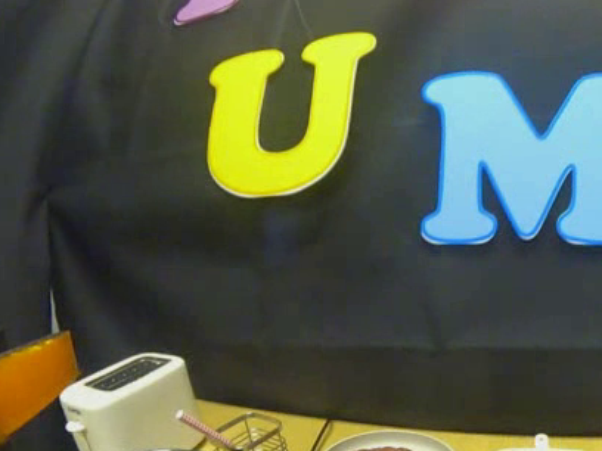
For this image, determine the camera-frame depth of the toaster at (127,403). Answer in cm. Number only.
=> 61.5
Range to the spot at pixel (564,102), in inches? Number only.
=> 24.5
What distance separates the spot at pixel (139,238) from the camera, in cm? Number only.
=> 95.6
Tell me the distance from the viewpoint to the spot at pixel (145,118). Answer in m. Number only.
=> 0.944
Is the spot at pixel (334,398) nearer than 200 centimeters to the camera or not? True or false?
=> True.
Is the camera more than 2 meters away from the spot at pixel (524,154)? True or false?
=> False.
